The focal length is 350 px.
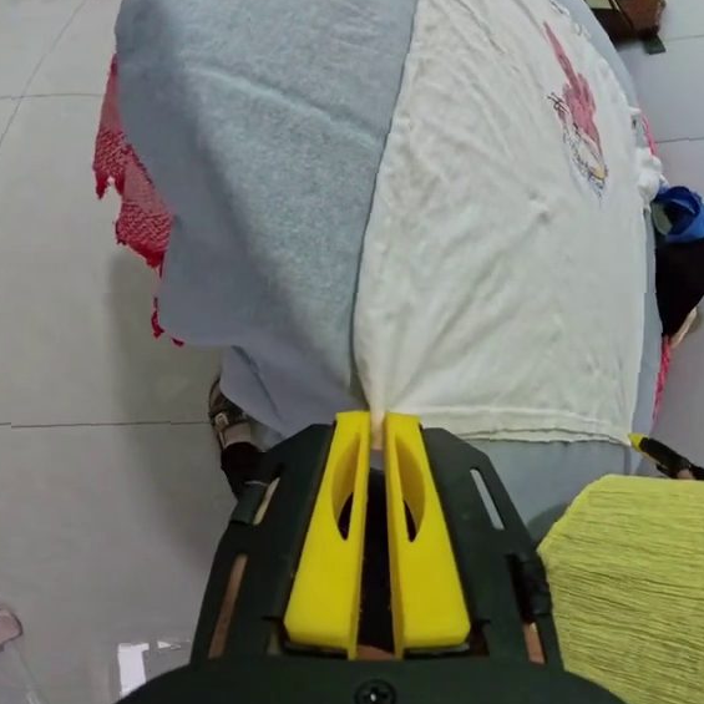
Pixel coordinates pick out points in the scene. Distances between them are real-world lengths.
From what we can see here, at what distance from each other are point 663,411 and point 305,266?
1.113 meters

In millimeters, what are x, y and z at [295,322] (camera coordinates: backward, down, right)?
(-164, -14, -26)

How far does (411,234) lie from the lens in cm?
19.5

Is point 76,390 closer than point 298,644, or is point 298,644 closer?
point 298,644

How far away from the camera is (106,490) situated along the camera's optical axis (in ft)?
2.333

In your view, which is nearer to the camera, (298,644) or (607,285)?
(298,644)

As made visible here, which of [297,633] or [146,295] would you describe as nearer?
[297,633]

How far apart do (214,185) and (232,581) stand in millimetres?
154

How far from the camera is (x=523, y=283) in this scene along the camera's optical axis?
26.3 cm

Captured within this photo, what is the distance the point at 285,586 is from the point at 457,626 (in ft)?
0.118

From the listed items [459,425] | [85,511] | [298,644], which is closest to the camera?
[298,644]

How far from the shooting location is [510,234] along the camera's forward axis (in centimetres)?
25.3

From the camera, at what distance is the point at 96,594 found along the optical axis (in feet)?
2.112

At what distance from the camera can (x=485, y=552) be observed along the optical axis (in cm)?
6.5

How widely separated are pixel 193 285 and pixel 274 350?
0.254 feet

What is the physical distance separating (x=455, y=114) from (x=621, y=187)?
44.8 cm

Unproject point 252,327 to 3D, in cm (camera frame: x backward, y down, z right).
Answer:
(-19.0, -1.5, -5.4)

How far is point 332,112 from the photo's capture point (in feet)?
0.557

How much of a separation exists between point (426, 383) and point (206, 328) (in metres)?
0.156

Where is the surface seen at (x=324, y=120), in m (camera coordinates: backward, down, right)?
(-0.168, -0.123, -0.016)

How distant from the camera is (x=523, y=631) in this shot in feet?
0.157

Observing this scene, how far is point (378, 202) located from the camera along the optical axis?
181 millimetres

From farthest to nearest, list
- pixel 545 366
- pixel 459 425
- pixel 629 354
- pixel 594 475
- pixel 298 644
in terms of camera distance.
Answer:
pixel 629 354
pixel 594 475
pixel 545 366
pixel 459 425
pixel 298 644
